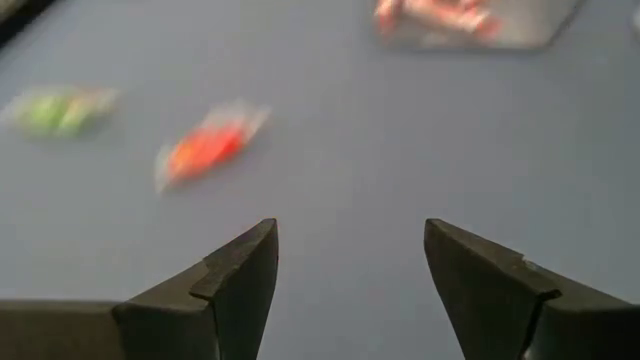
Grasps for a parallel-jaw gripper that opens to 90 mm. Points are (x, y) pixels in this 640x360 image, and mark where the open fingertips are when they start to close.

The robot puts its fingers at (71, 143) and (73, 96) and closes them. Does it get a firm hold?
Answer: Yes

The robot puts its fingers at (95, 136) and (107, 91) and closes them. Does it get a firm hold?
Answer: No

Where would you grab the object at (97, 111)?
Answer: [[55, 152], [79, 92]]

